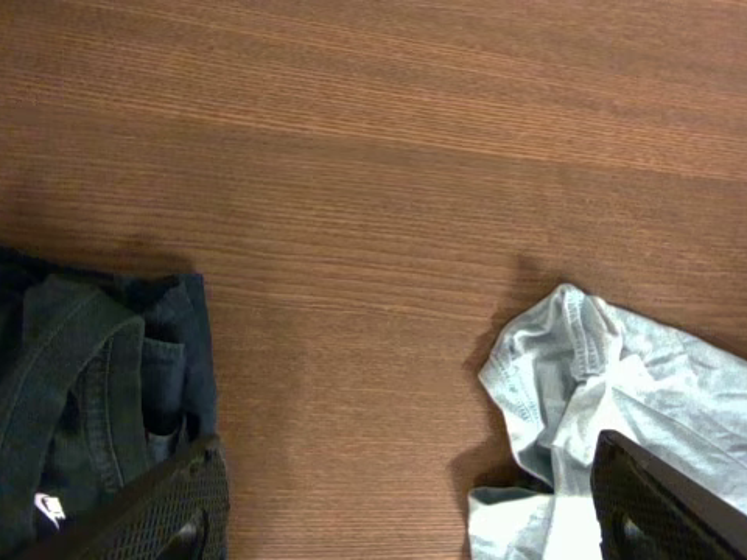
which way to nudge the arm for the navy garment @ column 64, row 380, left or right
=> Left
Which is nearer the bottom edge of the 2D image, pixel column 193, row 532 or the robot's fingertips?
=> Pixel column 193, row 532
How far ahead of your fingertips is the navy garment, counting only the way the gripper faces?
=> 9.6 cm
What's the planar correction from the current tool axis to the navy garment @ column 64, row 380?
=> Left by 14.3 cm, then down by 5.5 cm
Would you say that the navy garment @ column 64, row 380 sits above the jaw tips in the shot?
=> Yes
